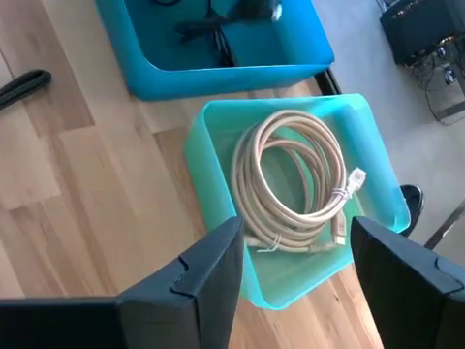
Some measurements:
Q: the move, not forward, that aims the claw at the teal bin at pixel (282,274)?
A: 1 millimeter left, 170 millimeters down
Q: What is the forward (approach-axis) distance from the jaw tips to the teal bin at pixel (282,274)?
A: 190 millimeters
